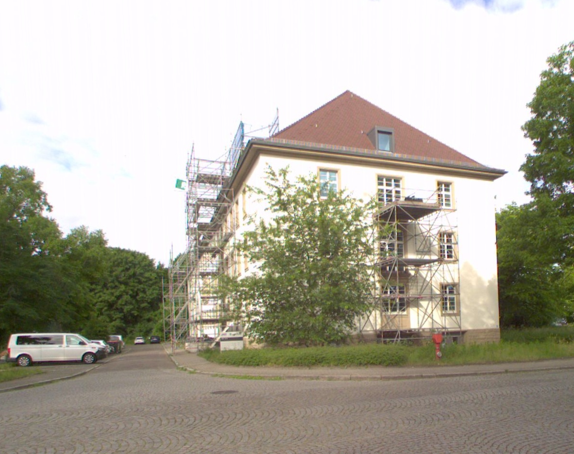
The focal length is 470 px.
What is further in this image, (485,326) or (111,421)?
(485,326)

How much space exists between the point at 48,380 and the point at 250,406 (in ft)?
42.3

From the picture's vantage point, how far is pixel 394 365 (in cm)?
1596

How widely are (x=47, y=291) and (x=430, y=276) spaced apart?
33.8 meters

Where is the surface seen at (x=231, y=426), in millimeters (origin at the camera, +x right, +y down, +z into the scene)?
(-883, 3115, 7217)

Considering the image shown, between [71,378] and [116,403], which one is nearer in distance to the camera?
[116,403]

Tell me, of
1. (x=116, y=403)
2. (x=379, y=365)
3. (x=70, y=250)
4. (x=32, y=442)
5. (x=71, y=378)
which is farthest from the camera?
(x=70, y=250)

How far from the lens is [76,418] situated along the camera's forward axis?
8.56m

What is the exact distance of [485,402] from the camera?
8002 millimetres

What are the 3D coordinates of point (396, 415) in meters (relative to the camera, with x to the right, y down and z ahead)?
(1.85, 3.07, 7.27)

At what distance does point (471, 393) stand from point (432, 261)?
747 inches

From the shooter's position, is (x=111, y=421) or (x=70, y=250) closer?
(x=111, y=421)

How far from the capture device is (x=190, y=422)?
7.76 metres

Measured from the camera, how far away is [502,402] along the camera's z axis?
781cm

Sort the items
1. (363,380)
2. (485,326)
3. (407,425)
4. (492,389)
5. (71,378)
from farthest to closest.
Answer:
(485,326) > (71,378) > (363,380) > (492,389) > (407,425)

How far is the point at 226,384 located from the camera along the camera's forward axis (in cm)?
1386

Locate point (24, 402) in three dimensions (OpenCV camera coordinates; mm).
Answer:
(-6285, 4231, 11806)

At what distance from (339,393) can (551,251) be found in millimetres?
15965

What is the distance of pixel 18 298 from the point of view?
46.8 m

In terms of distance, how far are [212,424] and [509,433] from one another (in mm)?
4491

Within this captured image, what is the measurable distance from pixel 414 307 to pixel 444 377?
17.0 meters

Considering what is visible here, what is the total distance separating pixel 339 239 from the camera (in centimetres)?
2101

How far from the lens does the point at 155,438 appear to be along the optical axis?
6770mm
